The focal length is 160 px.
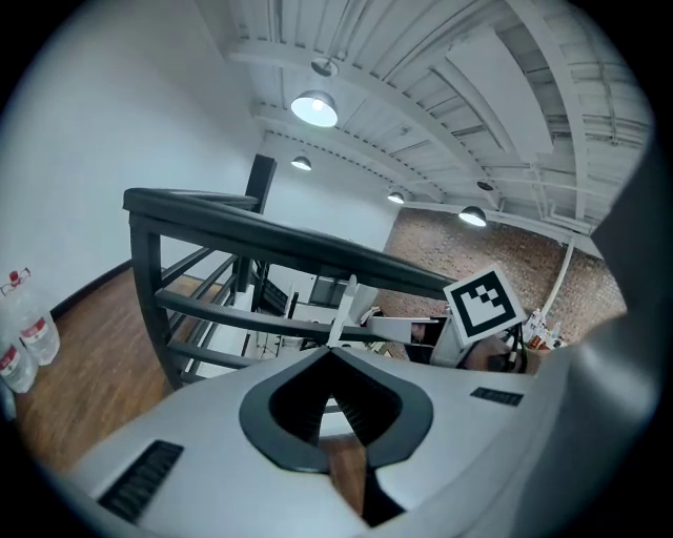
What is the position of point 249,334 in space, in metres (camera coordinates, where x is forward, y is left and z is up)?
(2.596, 1.561, -1.275)

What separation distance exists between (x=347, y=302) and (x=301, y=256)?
0.425 ft

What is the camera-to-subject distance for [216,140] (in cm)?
193.4

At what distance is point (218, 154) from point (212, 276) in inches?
120.65

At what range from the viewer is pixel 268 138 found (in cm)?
409.1

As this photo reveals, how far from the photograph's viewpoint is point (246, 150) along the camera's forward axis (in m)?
3.271

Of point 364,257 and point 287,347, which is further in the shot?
point 287,347

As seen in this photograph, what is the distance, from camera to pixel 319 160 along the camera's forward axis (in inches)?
186.53

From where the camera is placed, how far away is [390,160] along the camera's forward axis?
11.987 ft

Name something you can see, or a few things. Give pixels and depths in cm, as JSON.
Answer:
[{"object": "broom", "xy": [341, 311], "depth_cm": 32.1}]

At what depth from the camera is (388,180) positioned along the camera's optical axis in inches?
215.89

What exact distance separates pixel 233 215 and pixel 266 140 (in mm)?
5877

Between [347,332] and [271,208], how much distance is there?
17.569 ft

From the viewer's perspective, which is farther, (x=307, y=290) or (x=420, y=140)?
(x=307, y=290)

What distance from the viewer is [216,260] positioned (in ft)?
10.641

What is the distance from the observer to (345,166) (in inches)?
197.23

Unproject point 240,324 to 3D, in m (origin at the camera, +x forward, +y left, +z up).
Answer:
(0.328, 0.220, -0.137)

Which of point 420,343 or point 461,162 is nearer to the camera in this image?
point 420,343
